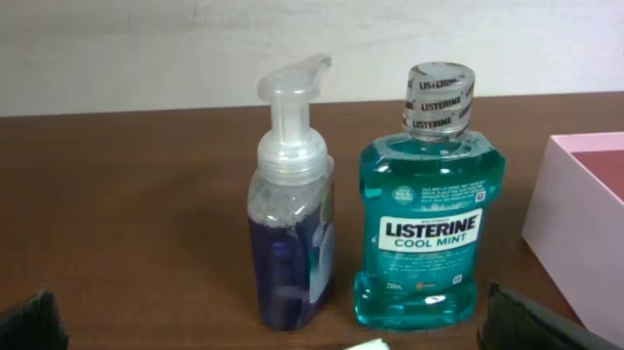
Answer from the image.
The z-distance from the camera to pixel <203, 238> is 38.6 cm.
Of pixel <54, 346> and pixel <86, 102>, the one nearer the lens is pixel <54, 346>.
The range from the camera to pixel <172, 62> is 59.7 cm.
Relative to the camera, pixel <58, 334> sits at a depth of 9.1 cm.
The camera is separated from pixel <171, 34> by 57.6 cm.
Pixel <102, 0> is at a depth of 54.9 cm.
